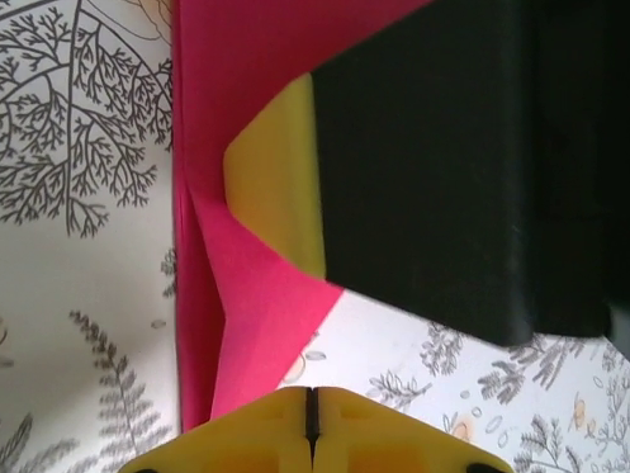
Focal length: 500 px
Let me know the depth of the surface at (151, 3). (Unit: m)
0.104
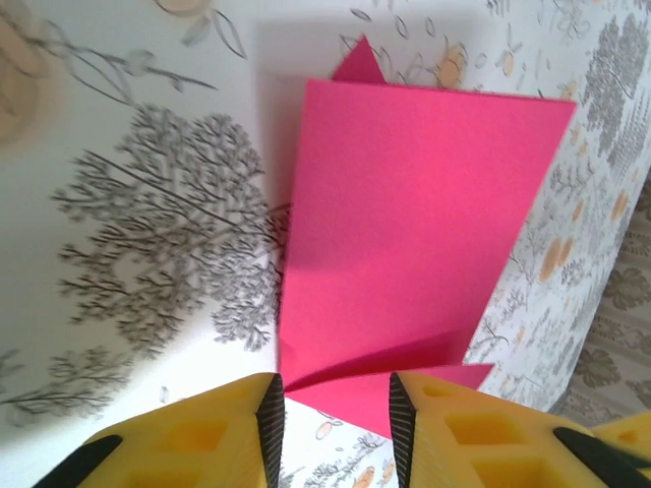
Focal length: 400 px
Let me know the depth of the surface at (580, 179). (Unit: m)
0.317
